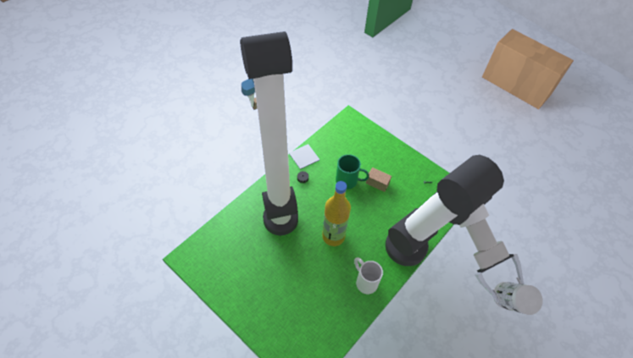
What is the depth value of the tile at column 304, row 156 in m? Use a full sentence. In this image, the depth of the tile at column 304, row 156 is roughly 1.65 m.
Between the bottle at column 336, row 217 and the box at column 379, row 179, what's the distance in m? Use a full sentence. The vector from the bottle at column 336, row 217 to the box at column 379, row 179 has a length of 0.32 m.
what's the real distance the mug at column 349, row 166 to the tile at column 304, row 156
I need it in m. Use a full sentence. The actual distance between the mug at column 349, row 166 and the tile at column 304, row 156 is close to 0.17 m.
Between the spot at column 295, row 172 and the spot at column 6, row 167, which is at greater depth? Use a full sentence. When the spot at column 295, row 172 and the spot at column 6, row 167 are compared by camera distance, the farther is the spot at column 6, row 167.
Depth of the bottle at column 336, row 217 from the viewer in m? Use a full sentence. The bottle at column 336, row 217 has a depth from the camera of 1.31 m.
What's the camera depth reading for the box at column 379, row 179 in m? Use a full sentence. The box at column 379, row 179 sits 1.56 m from the camera.
